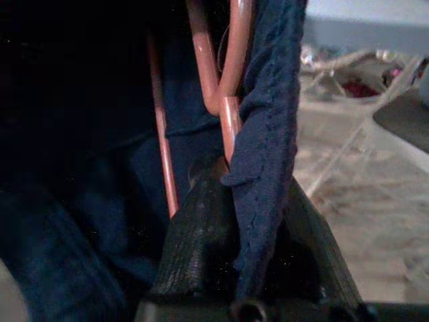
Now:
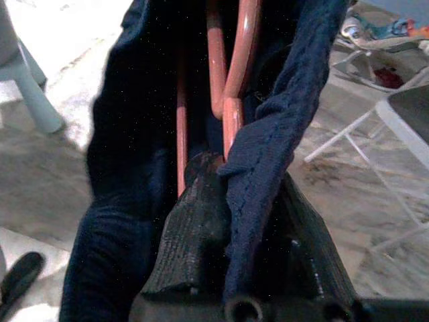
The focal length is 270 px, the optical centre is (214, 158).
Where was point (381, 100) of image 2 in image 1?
[366, 119]
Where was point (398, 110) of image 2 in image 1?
[387, 126]
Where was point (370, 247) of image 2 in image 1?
[407, 274]
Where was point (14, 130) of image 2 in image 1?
out of view
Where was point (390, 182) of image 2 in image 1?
[399, 194]
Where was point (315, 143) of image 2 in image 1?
[311, 174]
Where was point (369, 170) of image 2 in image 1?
[374, 187]
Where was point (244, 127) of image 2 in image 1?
on the gripper
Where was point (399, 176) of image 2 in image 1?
[406, 185]
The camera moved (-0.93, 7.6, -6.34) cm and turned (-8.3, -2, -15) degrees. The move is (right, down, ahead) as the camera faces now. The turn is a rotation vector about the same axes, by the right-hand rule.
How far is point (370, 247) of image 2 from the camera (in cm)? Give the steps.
Match in image 1: (407, 274)
Lens distortion: small
Corrected for the turn = (407, 274) rotated by (8.3, 2, 15) degrees = (378, 277)
Parallax in y = 277 - 247 = 30 px
Pixels from centre = 277 - 158 = 119 px
Depth = (focal length * move down - pixels from centre * move ahead) / parallax = (270 * 7.6 - 119 * (-6.34)) / 30 = (2052 - (-754.46)) / 30 = 2806.46 / 30 = 93.5 cm
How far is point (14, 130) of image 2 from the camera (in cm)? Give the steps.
Match in image 1: out of view, so can't triangulate
Depth: about 90.8 cm
